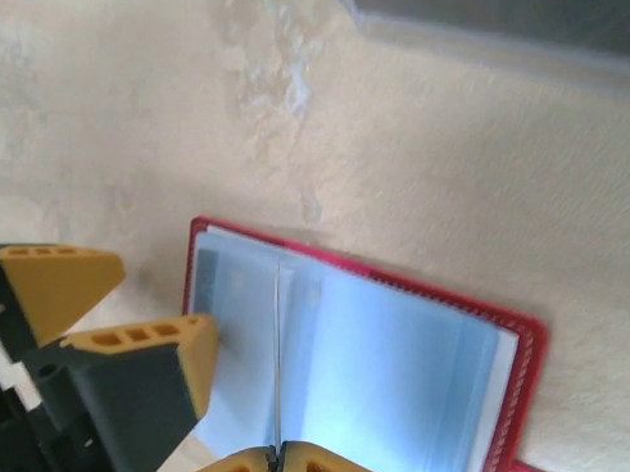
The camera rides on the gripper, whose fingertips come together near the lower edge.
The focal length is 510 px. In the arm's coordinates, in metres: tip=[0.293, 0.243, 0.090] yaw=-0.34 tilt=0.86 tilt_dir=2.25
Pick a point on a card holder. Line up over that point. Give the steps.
Card holder: at (512, 355)
Spot straight below the gripper: (468, 392)
Error right in the picture ≈ 0.011 m
Error up in the picture ≈ 0.013 m
Picture right, in the arm's axes = (cos(yaw), sin(yaw)) = (cos(-0.34), sin(-0.34)) = (0.943, -0.333)
Picture up, in the arm's axes = (-sin(yaw), cos(yaw)) = (0.333, 0.943)
Move = error right × picture right + error up × picture up = 0.011 × (0.943, -0.333) + 0.013 × (0.333, 0.943) = (0.015, 0.009) m
New position = tip + move = (0.293, 0.243) + (0.015, 0.009) = (0.308, 0.252) m
Distance to move = √(0.015² + 0.009²) = 0.017 m
Lined up before the move (within 0.02 m)? 0.017 < 0.02, so yes
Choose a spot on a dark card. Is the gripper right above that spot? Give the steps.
Dark card: at (525, 16)
Spot straight below the gripper: (468, 392)
Error right in the picture ≈ 0.014 m
Error up in the picture ≈ 0.101 m
Picture right, in the arm's axes = (cos(yaw), sin(yaw)) = (cos(-0.34), sin(-0.34)) = (0.943, -0.333)
Picture up, in the arm's axes = (-sin(yaw), cos(yaw)) = (0.333, 0.943)
Move = error right × picture right + error up × picture up = 0.014 × (0.943, -0.333) + 0.101 × (0.333, 0.943) = (0.047, 0.091) m
New position = tip + move = (0.293, 0.243) + (0.047, 0.091) = (0.340, 0.334) m
Distance to move = √(0.047² + 0.091²) = 0.102 m
Lined up (within 0.02 m)? 0.102 ≥ 0.02, so no
